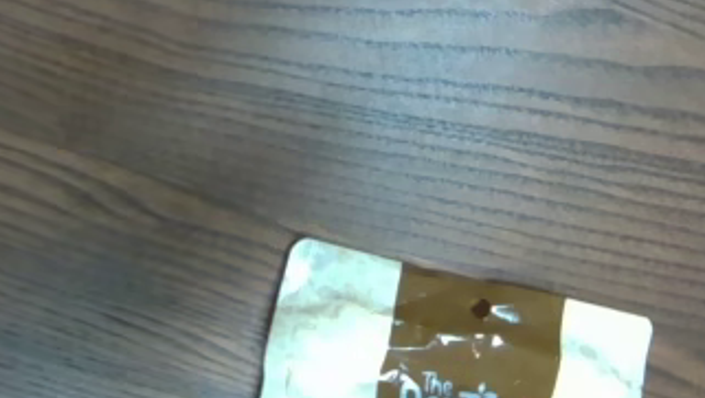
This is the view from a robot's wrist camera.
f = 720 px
Q1. the depth at the surface at (97, 269)? Answer in a sentence.
A1. The surface at (97, 269) sits about 271 mm away.

Q2. i need the depth for the surface at (211, 102)
Tell me briefly.
A2. Close to 264 mm.

Q3. Estimate the distance from the camera to the surface at (451, 234). Tell me briefly.
A3. Maybe 287 mm.

Q4. depth of the surface at (703, 135)
Answer in a sentence.
A4. I'd say 293 mm.

Q5. In this picture, how far from the camera is the surface at (413, 201)? Tell me briefly.
A5. Close to 282 mm.

Q6. Depth to the surface at (148, 29), please. Tell me briefly.
A6. 256 mm from the camera.

Q7. What's the depth to the surface at (563, 128)? Tell me briefly.
A7. 284 mm from the camera.

Q8. Using depth, how far is the surface at (413, 201) from the surface at (97, 269)? Tell me briefly.
A8. 123 mm

